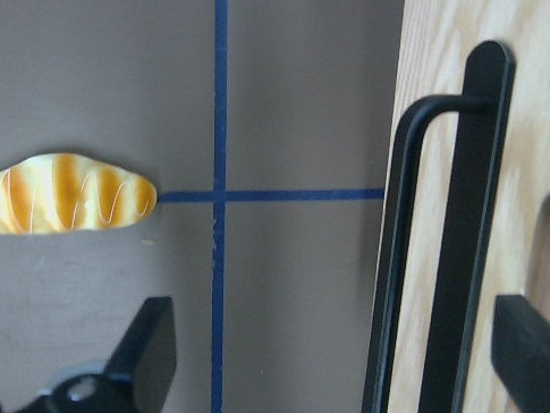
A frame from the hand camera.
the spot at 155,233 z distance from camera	0.44 m.
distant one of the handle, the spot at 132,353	The handle.
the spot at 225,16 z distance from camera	0.40 m.
